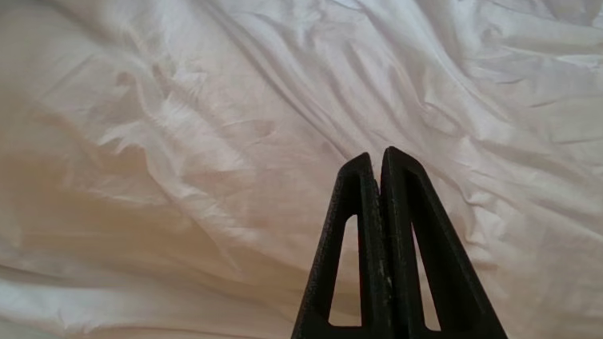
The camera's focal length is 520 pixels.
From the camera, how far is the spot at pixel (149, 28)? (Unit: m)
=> Its depth is about 0.444 m.
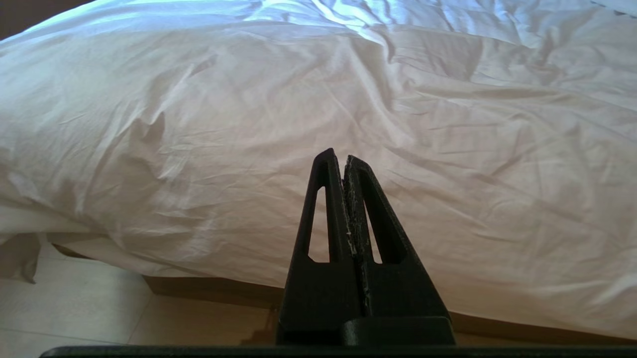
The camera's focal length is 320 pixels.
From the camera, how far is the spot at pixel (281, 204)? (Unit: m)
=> Its depth is about 0.393 m.
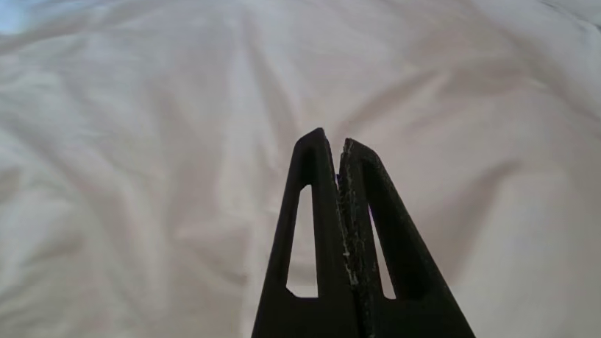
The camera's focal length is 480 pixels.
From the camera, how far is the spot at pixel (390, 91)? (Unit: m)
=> Its depth is about 0.392 m.
